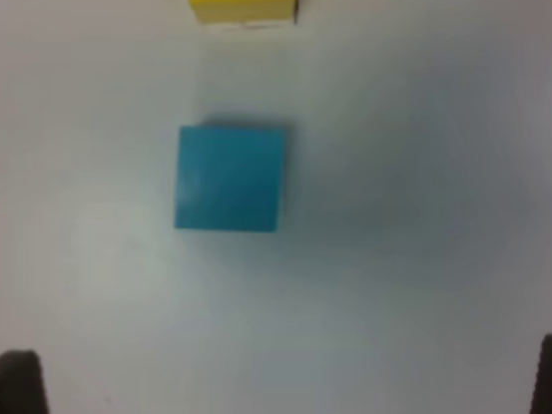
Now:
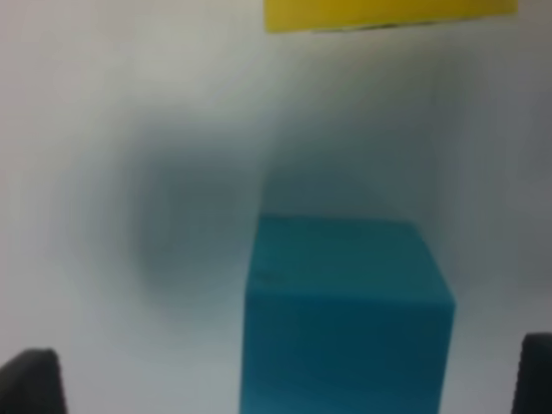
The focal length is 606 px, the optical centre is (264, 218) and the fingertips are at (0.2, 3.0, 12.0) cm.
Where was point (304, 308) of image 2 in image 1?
[211, 141]
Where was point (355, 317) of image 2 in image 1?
[236, 146]
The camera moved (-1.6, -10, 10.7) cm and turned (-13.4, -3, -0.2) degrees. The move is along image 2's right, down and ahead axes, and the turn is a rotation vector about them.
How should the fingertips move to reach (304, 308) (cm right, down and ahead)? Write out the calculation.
Same point in image 1: (211, 141)
Lens distortion: small
Corrected for the turn = (211, 141) rotated by (13.4, 3, 0.2) degrees = (241, -10)
Shift in y = -10 - 308 = -318 px
Pixels from centre = -10 - 218 = -228 px
Depth = (focal length · move down - pixels from centre · move ahead) / shift = (606 · (-10) - (-228) · 10.7) / (-318) = (-6060 - (-2439.6)) / (-318) = -3620.4 / (-318) = 11.4 cm
Right of the camera = (x - centre x) · depth / focal length = (304 - 264) · 11.4 / 606 = 0.8 cm
Down from the camera = (y - centre y) · depth / focal length = (308 - 218) · 11.4 / 606 = 1.7 cm
From the fingertips = (right, down, depth) - fingertips = (0.8, 1.7, 11.4) - (0.2, 3.0, 12.0) = (0.6, -1.3, -0.6) cm
Between the fingers? maybe
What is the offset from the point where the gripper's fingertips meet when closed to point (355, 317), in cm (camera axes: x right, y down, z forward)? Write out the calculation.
Same point in image 1: (236, 146)
Lens distortion: small
Corrected for the turn = (236, 146) rotated by (13.4, 3, 0.2) degrees = (268, -5)
Shift in y = -5 - 317 = -322 px
Pixels from centre = -5 - 218 = -223 px
Depth = (focal length · move down - pixels from centre · move ahead) / shift = (606 · (-10) - (-223) · 10.7) / (-322) = (-6060 - (-2386.1)) / (-322) = -3673.9 / (-322) = 11.4 cm
Right of the camera = (x - centre x) · depth / focal length = (355 - 264) · 11.4 / 606 = 1.7 cm
Down from the camera = (y - centre y) · depth / focal length = (317 - 218) · 11.4 / 606 = 1.9 cm
From the fingertips = (right, down, depth) - fingertips = (1.7, 1.9, 11.4) - (0.2, 3.0, 12.0) = (1.5, -1.1, -0.6) cm
Between the fingers? maybe
